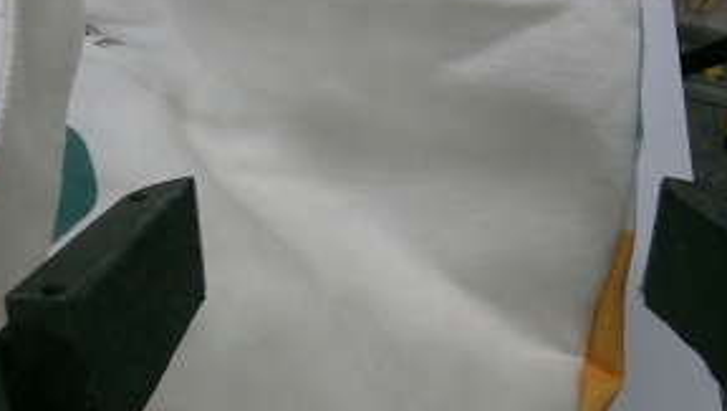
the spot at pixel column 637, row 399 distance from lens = 204 mm
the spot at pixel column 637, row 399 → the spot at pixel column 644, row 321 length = 33 mm
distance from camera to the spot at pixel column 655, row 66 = 312 mm
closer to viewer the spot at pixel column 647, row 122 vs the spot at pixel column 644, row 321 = the spot at pixel column 644, row 321
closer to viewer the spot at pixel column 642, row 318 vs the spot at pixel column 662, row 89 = the spot at pixel column 642, row 318
